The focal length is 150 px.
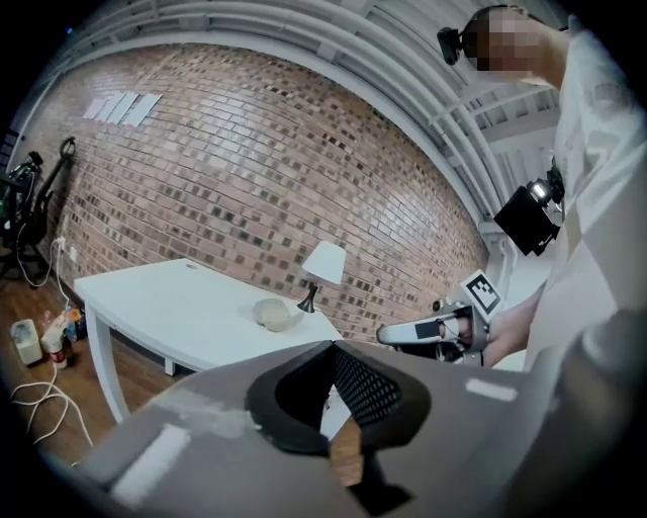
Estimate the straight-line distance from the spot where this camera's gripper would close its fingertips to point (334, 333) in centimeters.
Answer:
55.7

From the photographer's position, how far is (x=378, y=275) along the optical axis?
1.02 m

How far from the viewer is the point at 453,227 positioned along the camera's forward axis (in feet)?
4.29

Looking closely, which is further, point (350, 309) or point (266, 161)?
point (350, 309)

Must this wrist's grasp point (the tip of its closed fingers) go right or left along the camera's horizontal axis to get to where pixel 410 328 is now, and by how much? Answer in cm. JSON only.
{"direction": "right", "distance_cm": 10.1}

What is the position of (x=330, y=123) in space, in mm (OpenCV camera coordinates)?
(24, -917, 809)

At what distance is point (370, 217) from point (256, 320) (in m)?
0.87

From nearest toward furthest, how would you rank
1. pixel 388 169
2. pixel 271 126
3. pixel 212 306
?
pixel 212 306, pixel 271 126, pixel 388 169

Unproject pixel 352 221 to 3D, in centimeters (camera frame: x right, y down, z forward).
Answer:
(16.0, -25.5, 92.0)

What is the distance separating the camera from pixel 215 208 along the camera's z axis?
0.66 meters

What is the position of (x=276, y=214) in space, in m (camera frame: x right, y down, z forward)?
(-0.266, -0.252, 0.774)

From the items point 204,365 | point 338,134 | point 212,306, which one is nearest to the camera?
point 204,365

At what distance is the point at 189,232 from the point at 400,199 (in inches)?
53.72

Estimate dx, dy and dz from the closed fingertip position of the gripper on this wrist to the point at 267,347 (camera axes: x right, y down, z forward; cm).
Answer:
(-15.6, 16.1, 23.2)

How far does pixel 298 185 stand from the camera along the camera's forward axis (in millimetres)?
795

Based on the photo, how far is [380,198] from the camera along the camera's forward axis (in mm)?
976

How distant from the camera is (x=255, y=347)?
1.048ft

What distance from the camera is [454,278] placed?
4.567 ft

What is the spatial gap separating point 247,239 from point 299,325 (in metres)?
0.51

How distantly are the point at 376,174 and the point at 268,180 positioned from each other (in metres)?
0.71

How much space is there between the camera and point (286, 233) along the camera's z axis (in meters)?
0.80

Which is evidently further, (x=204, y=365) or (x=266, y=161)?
(x=266, y=161)

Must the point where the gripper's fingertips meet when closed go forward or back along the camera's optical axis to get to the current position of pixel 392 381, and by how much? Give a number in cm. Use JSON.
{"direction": "back", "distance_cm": 5.5}

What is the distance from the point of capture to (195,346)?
22.3 cm

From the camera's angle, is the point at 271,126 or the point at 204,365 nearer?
the point at 204,365

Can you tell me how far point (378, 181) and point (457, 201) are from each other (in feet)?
3.77

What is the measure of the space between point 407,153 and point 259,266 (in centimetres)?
142.6
